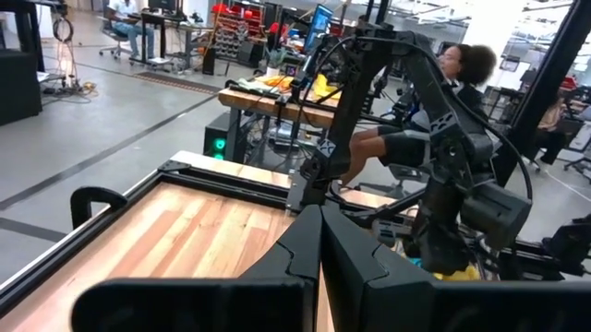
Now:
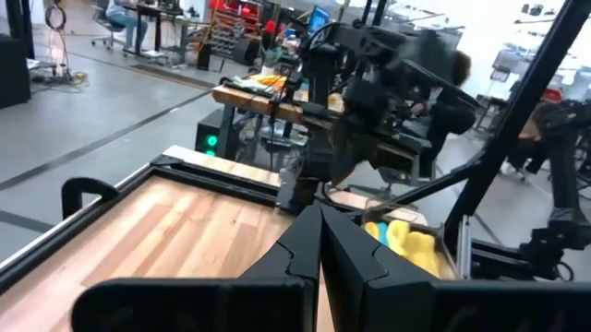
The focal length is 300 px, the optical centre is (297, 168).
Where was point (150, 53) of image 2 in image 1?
[155, 61]
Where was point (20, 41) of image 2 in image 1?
[30, 54]
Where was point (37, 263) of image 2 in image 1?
[47, 275]
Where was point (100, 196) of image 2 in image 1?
[108, 205]
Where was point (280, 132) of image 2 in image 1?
[287, 132]
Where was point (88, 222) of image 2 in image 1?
[97, 232]
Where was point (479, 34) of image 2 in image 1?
[486, 23]
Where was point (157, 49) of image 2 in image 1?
[162, 56]
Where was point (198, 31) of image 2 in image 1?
[202, 36]
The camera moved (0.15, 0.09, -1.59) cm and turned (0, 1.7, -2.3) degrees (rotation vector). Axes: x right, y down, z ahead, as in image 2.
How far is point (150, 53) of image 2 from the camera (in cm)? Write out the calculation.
Match in image 1: (155, 61)
Lens distortion: small
Without the rotation = (155, 61) rotated by (0, -1.7, 2.3) degrees = (148, 54)
Disparity in x = 148 − 150 = -2 px, too small to triangulate
Depth by eye ≈ 522.2 cm
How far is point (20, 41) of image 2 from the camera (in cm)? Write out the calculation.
Match in image 1: (30, 54)
Lens distortion: small
Without the rotation = (30, 54) rotated by (0, -1.7, 2.3) degrees = (19, 40)
Disparity in x = 19 − 20 = -1 px, too small to triangulate
Depth by eye ≈ 286.3 cm
